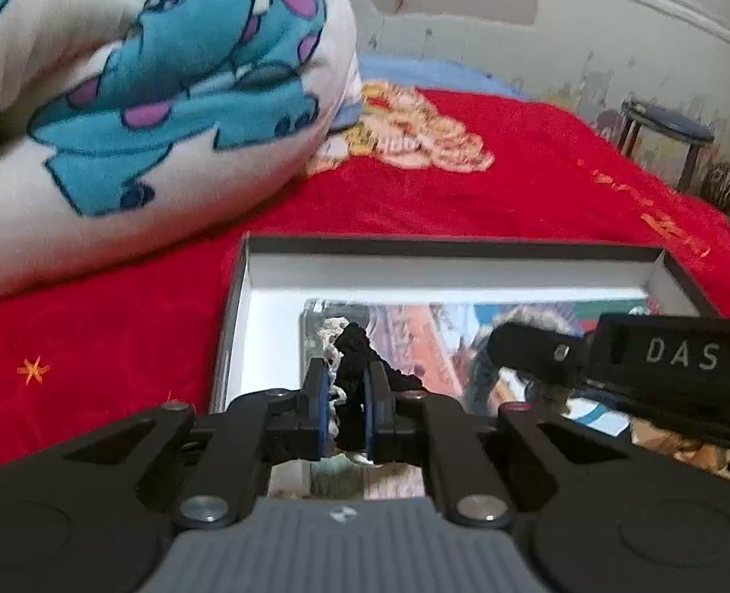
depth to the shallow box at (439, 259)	303 millimetres
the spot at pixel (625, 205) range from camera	446 millimetres
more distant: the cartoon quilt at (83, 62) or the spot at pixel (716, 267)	the spot at pixel (716, 267)
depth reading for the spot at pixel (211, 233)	344 millimetres
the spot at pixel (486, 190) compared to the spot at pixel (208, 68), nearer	the spot at pixel (208, 68)
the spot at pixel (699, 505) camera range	54 millimetres
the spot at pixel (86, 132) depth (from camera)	265 millimetres
